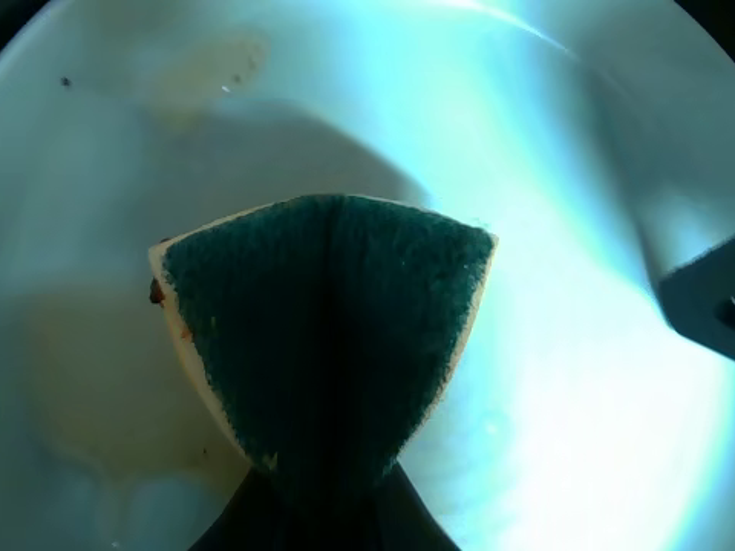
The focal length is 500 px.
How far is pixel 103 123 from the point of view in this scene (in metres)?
0.096

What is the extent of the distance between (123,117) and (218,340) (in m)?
0.055

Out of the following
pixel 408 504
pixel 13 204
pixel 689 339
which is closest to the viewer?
pixel 408 504

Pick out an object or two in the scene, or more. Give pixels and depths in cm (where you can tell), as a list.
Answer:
- pale stain (106, 401): 9.5 cm
- sponge (320, 329)

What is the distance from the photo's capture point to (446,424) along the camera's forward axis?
115 mm

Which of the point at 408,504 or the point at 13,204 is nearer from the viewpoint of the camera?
the point at 408,504

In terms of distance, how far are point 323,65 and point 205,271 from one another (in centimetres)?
6.0

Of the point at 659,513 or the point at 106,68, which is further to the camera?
the point at 659,513

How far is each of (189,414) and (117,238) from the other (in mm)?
39

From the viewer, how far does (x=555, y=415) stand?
12.3 centimetres

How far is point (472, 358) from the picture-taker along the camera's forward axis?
11.9 centimetres

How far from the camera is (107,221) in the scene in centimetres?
9.8

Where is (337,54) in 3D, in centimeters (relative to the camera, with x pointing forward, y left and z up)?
(11.3, 0.7, 5.1)

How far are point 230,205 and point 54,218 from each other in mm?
35

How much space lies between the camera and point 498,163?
0.126 meters

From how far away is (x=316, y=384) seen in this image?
0.245 ft

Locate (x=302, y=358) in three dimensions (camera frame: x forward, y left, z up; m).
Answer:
(0.076, 0.010, -0.013)

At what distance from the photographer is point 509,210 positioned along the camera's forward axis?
0.413 feet
